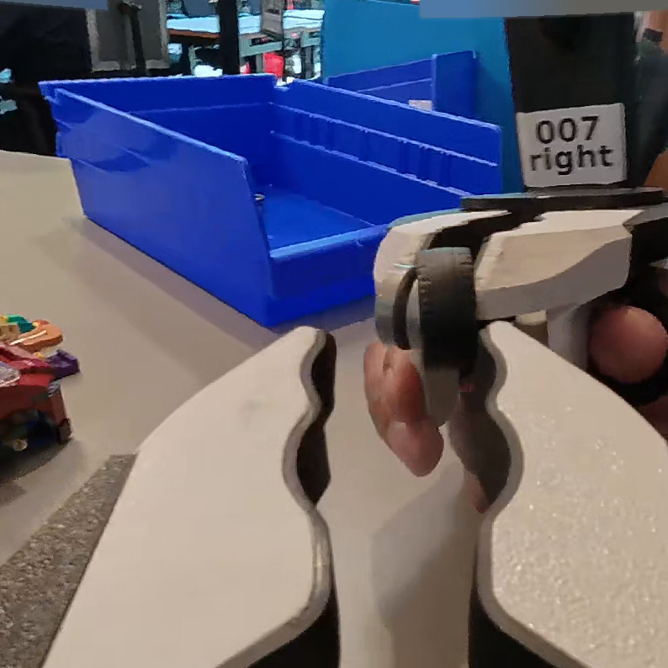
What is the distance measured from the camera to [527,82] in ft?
0.823

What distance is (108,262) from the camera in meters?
0.512

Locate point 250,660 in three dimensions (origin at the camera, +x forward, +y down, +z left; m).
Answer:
(0.066, 0.032, 0.008)

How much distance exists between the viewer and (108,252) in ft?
1.731

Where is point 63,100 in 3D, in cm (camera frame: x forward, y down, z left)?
(53.3, -16.7, 19.2)

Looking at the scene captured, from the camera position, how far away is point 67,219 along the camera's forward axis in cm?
59.7

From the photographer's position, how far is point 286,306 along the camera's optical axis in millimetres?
414

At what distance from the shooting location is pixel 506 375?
10.7cm

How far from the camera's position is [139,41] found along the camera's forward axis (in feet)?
6.372

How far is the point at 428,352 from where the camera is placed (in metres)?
0.140

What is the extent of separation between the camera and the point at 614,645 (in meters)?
0.063

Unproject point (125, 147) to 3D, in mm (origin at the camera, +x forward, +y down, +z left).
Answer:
(476, -121, 134)
